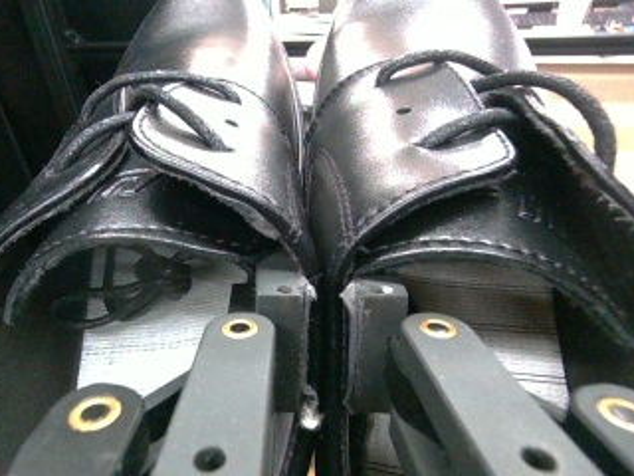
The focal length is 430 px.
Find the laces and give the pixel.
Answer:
(181,114)

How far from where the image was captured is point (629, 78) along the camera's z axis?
1310mm

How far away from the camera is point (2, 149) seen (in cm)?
101.8

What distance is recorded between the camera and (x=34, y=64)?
1055mm

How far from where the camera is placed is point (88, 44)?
3.616 feet

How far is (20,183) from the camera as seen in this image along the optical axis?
42.51 inches

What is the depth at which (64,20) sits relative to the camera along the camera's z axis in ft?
3.498

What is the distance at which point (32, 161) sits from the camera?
3.648ft
